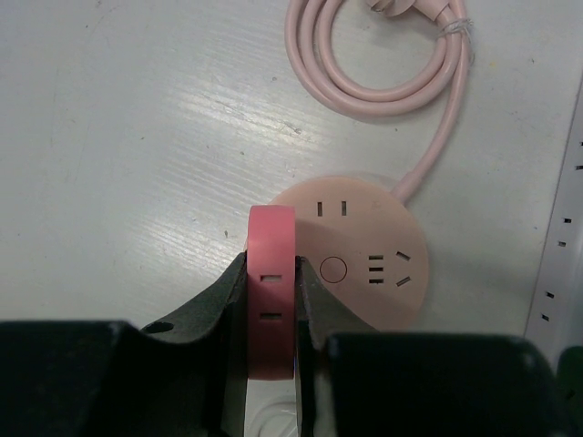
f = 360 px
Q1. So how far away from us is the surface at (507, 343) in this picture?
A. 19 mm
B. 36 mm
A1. B

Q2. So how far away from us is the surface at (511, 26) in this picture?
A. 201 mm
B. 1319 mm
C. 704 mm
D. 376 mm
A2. A

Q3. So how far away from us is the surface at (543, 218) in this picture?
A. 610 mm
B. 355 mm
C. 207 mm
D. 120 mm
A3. C

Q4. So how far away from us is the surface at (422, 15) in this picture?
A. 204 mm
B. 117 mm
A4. A

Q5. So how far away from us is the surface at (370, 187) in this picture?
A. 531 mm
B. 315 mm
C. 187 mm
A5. C

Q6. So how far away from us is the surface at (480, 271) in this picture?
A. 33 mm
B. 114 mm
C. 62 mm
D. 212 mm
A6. D

